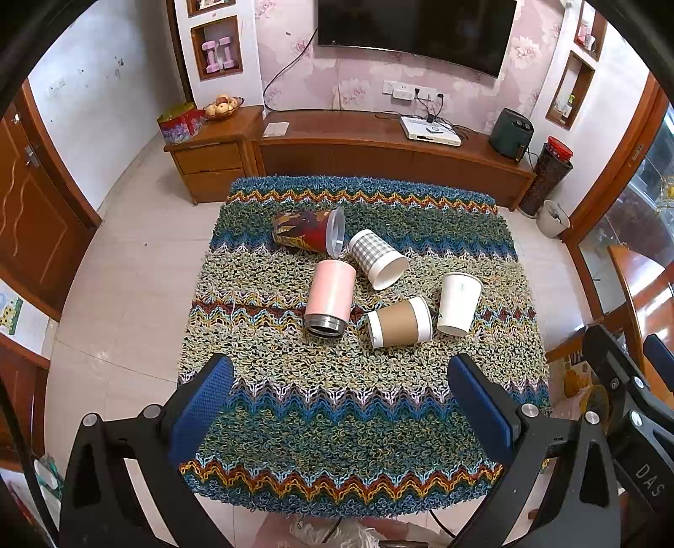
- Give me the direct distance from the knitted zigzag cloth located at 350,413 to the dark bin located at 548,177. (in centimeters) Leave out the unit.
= 187.5
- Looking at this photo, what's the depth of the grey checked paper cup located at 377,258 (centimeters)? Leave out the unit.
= 39.2
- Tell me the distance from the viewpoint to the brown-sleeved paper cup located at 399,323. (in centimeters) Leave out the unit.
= 34.8
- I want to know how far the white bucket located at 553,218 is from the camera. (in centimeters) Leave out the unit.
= 132.8
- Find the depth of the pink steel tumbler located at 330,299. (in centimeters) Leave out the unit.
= 36.2
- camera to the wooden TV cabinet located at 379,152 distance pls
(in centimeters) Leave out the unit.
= 125.5
